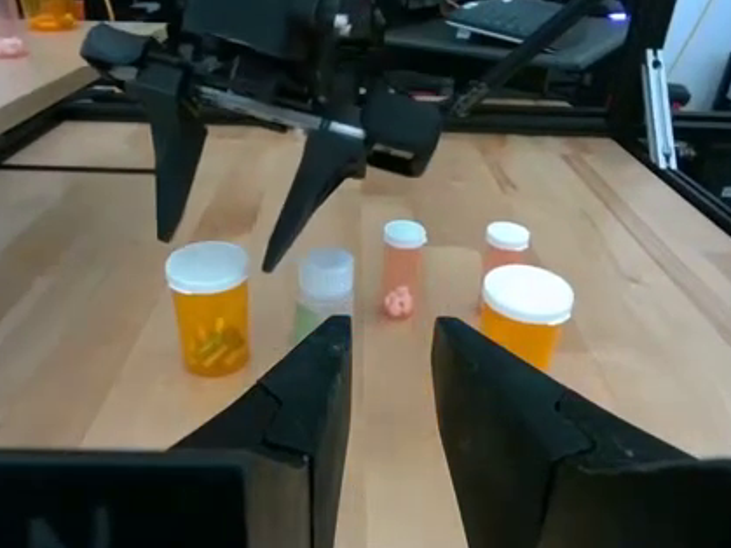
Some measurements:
* **the white cap at x=526, y=292 width estimate:** 44 millimeters.
* **depth of the white cap at x=526, y=292:** 285 millimeters.
